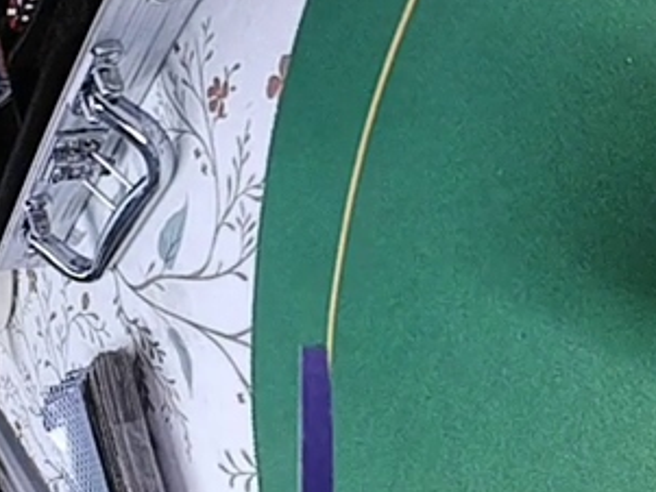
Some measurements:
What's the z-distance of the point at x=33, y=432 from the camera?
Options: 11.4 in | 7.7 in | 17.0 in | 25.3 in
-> 17.0 in
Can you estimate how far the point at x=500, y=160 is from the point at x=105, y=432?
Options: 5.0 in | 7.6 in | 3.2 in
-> 7.6 in
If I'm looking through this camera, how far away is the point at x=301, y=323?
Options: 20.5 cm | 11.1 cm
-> 20.5 cm
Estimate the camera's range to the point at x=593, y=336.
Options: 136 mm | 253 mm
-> 136 mm
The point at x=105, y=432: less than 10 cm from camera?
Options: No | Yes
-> No
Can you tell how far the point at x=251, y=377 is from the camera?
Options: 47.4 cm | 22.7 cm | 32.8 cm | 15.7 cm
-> 22.7 cm
